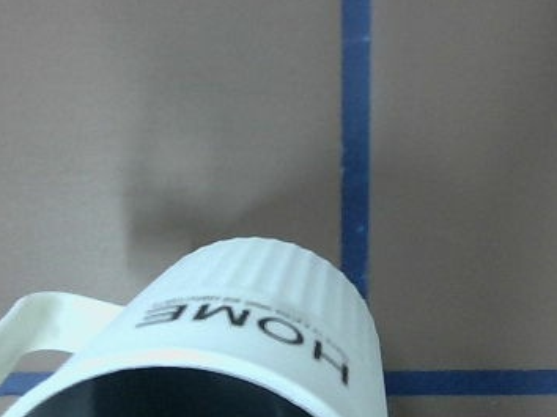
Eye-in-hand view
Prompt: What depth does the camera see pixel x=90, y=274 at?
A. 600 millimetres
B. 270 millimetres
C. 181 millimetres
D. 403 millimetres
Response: B

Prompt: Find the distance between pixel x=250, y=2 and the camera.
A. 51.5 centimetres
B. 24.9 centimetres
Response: B

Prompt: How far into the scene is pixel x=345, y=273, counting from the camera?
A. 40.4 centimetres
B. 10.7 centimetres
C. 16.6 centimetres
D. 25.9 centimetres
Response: D

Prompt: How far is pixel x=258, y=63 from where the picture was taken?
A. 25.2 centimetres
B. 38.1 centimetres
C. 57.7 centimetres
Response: A

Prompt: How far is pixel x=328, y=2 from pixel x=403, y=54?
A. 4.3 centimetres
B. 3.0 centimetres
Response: B

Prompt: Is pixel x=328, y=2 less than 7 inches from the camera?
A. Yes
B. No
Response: B

